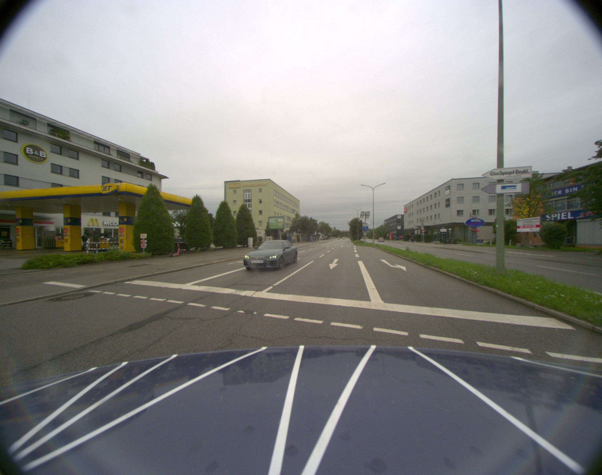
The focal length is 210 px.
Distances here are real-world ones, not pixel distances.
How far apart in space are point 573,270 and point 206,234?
83.7 feet

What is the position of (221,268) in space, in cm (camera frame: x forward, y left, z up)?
(1210, 454, -177)

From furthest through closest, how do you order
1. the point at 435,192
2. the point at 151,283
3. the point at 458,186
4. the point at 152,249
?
the point at 435,192 > the point at 458,186 > the point at 152,249 > the point at 151,283

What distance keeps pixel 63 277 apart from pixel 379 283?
1274 cm

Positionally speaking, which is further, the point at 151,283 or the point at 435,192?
the point at 435,192

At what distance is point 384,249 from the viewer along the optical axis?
2321cm

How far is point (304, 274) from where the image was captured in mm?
9731

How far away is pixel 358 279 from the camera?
325 inches

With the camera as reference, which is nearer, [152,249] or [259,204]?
[152,249]

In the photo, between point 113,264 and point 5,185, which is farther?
point 5,185

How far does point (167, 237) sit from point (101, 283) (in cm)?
841

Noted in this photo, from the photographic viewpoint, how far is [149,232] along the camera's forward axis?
15.2m

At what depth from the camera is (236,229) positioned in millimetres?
26026

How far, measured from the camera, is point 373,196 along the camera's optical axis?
117 ft

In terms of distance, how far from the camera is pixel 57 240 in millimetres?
25104

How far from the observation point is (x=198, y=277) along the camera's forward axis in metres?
9.36

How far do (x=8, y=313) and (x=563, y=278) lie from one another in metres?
18.1

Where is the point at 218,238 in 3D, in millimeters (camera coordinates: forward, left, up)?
(24923, 9701, -107)

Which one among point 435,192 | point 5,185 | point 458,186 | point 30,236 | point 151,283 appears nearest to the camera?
point 151,283

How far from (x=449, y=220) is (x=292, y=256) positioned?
55023mm

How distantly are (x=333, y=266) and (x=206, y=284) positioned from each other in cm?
685

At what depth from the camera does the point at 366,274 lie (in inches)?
364

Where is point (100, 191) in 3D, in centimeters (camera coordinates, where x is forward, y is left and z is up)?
(1653, 1555, 354)
